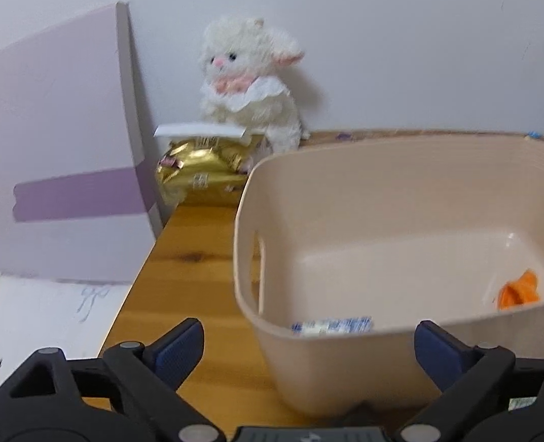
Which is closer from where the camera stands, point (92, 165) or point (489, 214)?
point (489, 214)

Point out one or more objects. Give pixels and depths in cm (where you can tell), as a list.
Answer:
- beige plastic bin (441, 187): 34.6 cm
- lilac headboard (31, 167): 66.9 cm
- gold snack bag (203, 169): 48.6 cm
- white plush lamb (251, 85): 51.1 cm
- blue-and-white tissue pack (332, 326)

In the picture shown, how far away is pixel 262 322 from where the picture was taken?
183 millimetres

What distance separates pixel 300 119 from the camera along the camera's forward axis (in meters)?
0.658

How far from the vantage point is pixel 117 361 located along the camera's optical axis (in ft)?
0.286

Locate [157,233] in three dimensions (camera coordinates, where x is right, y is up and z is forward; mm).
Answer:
(-221, -23, 707)

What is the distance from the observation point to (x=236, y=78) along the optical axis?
51.6cm

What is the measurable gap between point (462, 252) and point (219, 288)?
252 millimetres

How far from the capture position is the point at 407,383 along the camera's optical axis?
0.201 metres

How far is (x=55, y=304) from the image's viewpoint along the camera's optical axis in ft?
2.433

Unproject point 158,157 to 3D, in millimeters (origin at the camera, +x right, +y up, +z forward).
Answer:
(-219, 122, 698)

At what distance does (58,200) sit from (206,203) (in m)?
0.400

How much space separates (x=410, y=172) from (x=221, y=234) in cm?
22.7

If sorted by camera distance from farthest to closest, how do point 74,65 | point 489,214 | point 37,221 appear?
point 37,221
point 74,65
point 489,214

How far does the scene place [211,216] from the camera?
1.587 feet

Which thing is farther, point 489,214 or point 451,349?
point 489,214

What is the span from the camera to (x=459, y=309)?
0.305m

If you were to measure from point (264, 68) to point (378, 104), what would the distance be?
0.223 meters
